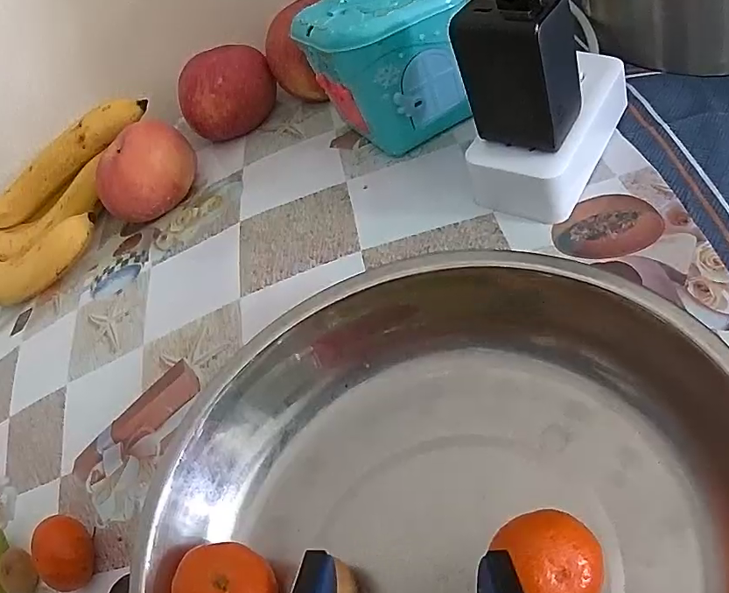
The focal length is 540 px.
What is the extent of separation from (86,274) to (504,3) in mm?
323

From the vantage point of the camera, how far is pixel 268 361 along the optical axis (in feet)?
0.680

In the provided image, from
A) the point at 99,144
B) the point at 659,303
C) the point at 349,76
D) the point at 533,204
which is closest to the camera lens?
the point at 659,303

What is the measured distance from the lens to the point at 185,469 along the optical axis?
0.193 meters

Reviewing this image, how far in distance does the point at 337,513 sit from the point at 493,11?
0.206 meters

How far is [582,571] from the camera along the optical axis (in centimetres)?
12.4

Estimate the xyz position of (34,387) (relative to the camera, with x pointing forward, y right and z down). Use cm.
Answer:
(31.3, -22.5, 4.8)

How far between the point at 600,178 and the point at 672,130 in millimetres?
61

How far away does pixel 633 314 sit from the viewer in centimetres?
16.5

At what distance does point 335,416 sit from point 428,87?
0.585 feet

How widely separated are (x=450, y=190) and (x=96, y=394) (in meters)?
0.226

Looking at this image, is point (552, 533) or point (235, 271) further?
point (235, 271)

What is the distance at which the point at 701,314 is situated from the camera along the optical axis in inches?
7.31

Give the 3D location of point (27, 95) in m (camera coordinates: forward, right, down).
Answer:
(0.402, -0.305, -0.205)

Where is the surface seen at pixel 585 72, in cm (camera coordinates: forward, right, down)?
(25.2, 11.1, -12.5)

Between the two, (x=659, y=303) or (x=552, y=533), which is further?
(x=659, y=303)

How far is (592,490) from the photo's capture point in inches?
6.37

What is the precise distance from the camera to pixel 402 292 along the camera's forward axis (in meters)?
0.205

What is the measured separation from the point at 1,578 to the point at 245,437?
0.565 feet

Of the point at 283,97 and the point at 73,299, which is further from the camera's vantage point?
the point at 283,97

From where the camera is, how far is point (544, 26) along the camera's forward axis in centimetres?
17.8

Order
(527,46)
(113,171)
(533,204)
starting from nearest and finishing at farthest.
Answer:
1. (527,46)
2. (533,204)
3. (113,171)

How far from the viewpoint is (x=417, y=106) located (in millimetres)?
277
